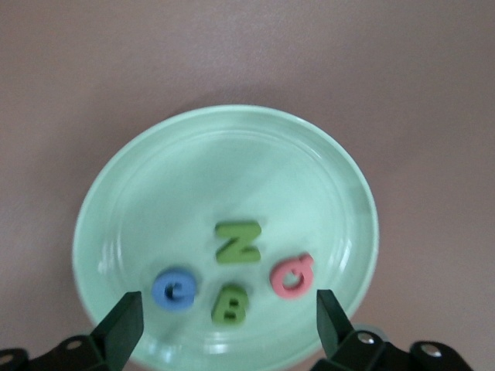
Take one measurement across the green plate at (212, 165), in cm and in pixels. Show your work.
Physical size ≈ 19.4 cm
Edges: (74, 238), (377, 238)
Size in pixels = 377 - 74 = 303 px
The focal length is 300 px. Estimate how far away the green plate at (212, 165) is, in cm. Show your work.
Distance = focal length · physical size / size in pixels = 300 · 19.4 / 303 = 19.2 cm
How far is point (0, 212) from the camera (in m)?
0.19
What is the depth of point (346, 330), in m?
0.11
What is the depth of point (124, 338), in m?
0.13
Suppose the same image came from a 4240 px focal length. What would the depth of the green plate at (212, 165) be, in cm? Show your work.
Distance = focal length · physical size / size in pixels = 4240 · 19.4 / 303 = 271.5 cm
